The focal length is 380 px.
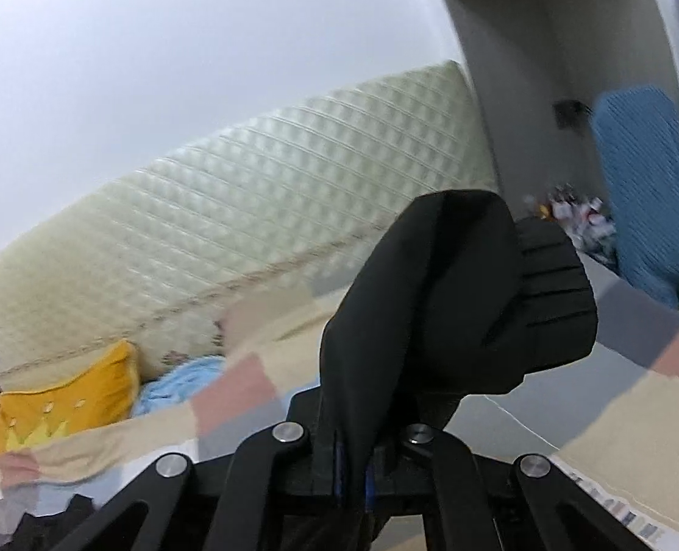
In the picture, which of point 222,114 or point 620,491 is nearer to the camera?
point 620,491

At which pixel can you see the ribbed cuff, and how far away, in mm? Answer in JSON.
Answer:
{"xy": [549, 299], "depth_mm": 102}

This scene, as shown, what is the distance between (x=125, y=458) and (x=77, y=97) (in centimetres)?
91.1

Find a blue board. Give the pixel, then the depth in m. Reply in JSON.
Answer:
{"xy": [646, 178], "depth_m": 0.512}

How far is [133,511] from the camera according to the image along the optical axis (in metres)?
0.05

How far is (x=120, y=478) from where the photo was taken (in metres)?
0.53

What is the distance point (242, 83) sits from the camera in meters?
0.84

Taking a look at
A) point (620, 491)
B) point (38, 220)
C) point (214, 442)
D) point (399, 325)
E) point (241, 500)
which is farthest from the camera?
point (38, 220)

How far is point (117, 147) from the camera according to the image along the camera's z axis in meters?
0.82

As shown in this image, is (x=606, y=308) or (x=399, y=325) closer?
(x=399, y=325)

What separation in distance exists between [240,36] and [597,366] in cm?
105.2

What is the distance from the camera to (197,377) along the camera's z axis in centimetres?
76.4

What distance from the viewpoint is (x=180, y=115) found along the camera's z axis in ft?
2.74

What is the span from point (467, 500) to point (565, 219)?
3.676 ft

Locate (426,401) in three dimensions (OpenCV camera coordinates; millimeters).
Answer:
(24, 36, 101)

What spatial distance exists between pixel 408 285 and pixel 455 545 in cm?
6.5

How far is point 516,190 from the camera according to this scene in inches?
38.30

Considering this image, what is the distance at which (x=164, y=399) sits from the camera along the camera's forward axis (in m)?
0.73

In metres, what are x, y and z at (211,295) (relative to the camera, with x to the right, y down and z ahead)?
(-0.317, 0.051, 0.891)
